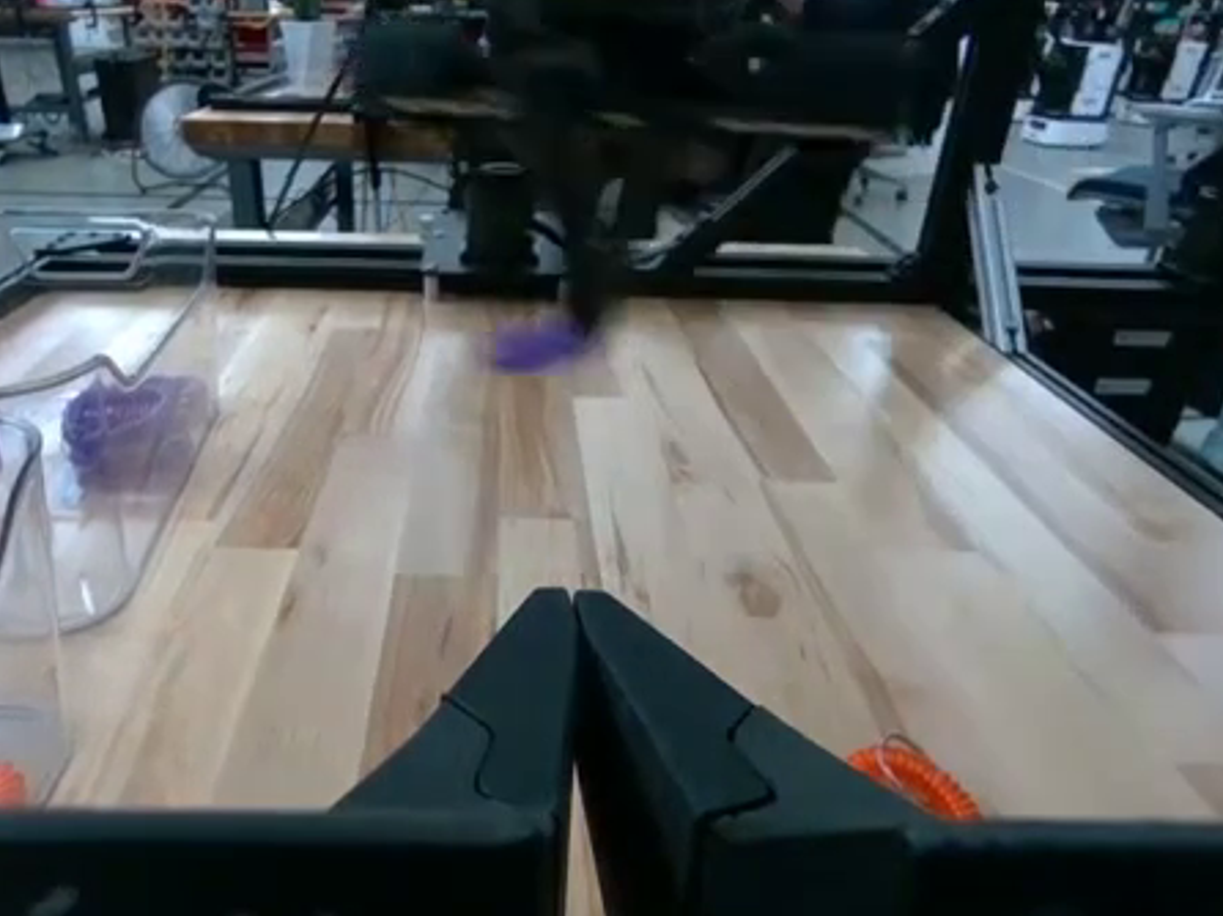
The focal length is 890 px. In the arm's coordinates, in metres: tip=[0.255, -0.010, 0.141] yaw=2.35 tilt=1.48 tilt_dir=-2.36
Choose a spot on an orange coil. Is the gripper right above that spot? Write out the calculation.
Orange coil: at (925, 777)
Going straight down, the gripper lands: below the image
Gap right in the image: about 0.115 m
Gap up in the image: about 0.106 m
Image right, in the arm's axes = (cos(yaw), sin(yaw)) = (cos(2.35), sin(2.35)) = (-0.703, 0.711)
Image up, in the arm's axes = (-sin(yaw), cos(yaw)) = (-0.711, -0.703)
Move = gap right * image right + gap up * image up = 0.115 * (-0.703, 0.711) + 0.106 * (-0.711, -0.703) = (-0.156, 0.007) m
New position = tip + move = (0.255, -0.010) + (-0.156, 0.007) = (0.099, -0.003) m
Distance to move = sqrt((-0.156)^2 + 0.007^2) = 0.156 m
Lined up (within 0.02 m)? 0.156 >= 0.02, so no
